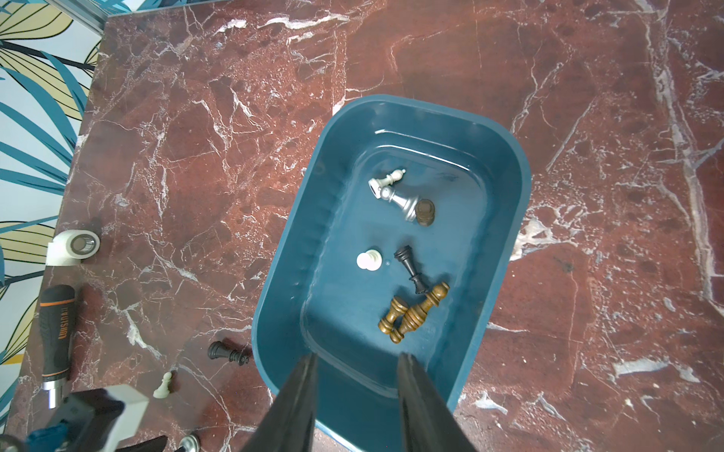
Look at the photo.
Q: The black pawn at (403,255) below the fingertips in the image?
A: No.
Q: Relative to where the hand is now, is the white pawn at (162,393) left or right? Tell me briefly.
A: I'd say left.
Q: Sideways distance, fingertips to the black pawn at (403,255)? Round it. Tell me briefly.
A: Probably 4 cm to the right.
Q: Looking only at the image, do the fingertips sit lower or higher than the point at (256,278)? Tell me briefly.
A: In the image, the fingertips appear lower than the point at (256,278).
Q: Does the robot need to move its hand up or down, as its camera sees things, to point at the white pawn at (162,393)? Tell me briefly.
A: Nudge it down.
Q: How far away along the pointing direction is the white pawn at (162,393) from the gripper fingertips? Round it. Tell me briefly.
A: 12 cm from the fingertips.
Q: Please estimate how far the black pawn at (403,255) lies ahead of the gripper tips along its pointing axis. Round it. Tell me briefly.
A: Estimated 14 cm.
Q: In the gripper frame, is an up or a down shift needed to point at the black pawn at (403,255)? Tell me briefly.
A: It's down.
